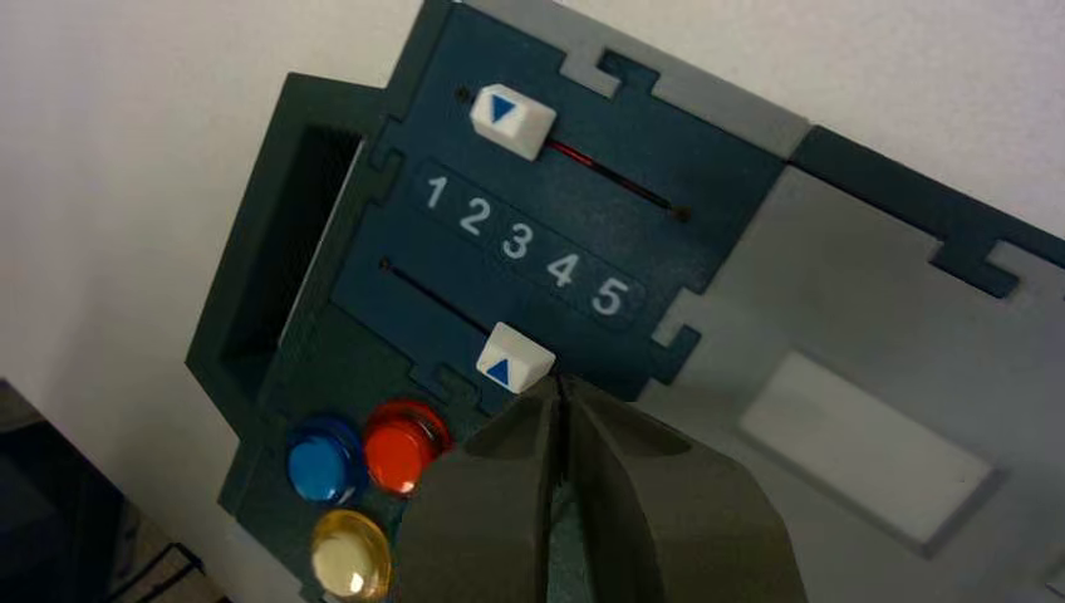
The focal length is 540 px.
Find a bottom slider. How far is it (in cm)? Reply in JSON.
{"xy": [516, 356], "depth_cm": 14.3}
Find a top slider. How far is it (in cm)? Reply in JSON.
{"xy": [514, 121], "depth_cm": 13.0}
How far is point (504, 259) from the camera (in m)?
0.15
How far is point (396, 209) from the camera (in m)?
0.16
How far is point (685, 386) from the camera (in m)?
0.14
